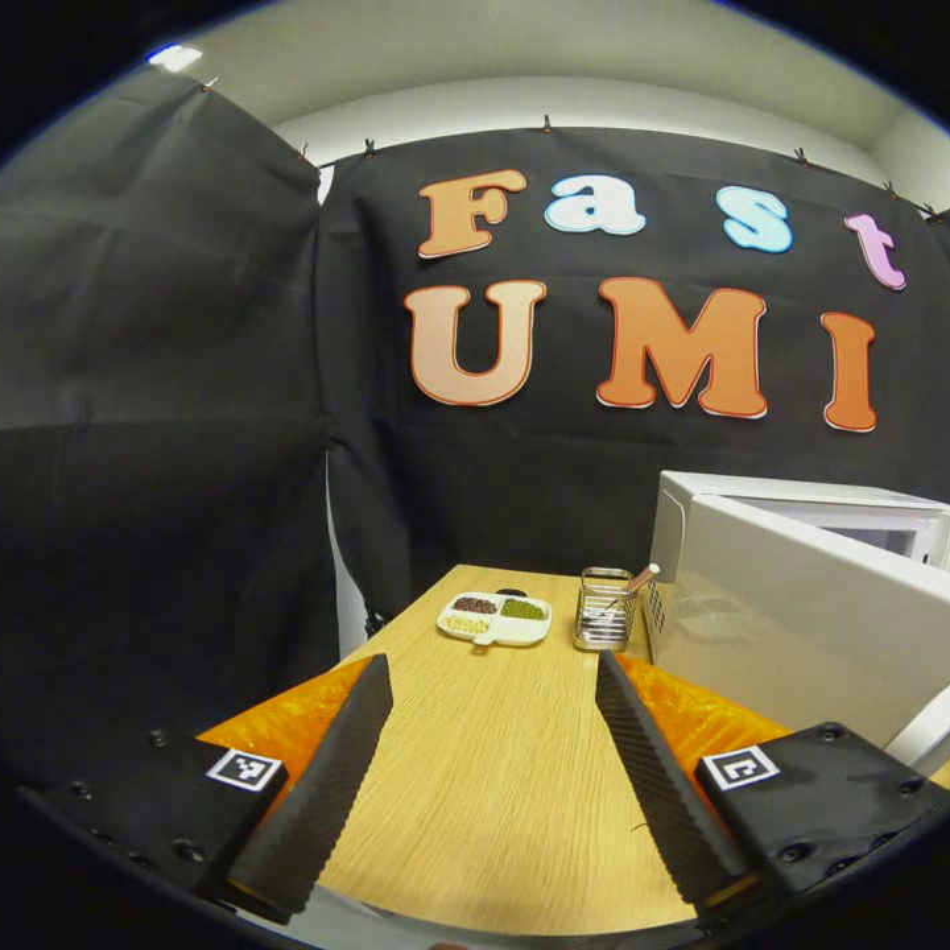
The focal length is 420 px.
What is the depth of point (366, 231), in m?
0.926
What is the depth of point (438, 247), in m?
0.861
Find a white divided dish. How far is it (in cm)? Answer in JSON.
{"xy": [484, 628], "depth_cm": 54.0}
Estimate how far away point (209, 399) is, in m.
0.650
